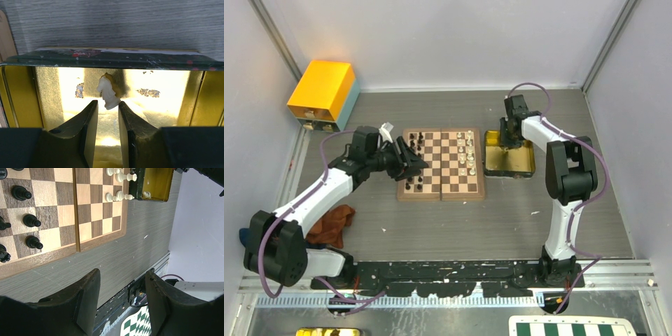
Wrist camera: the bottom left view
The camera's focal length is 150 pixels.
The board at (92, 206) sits 6.2 in from the gripper's fingertips.
